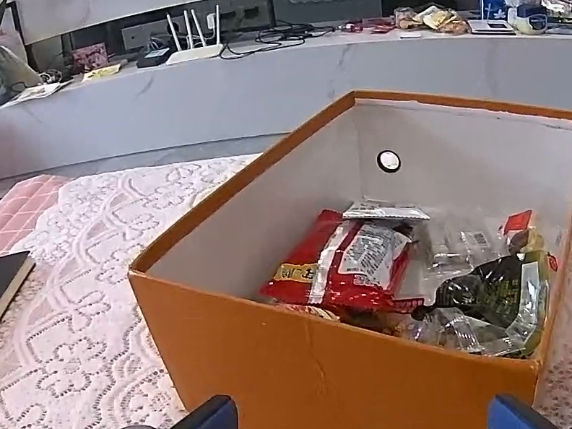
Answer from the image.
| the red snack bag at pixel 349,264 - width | 3.1 inches |
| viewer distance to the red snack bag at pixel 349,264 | 13.9 inches |
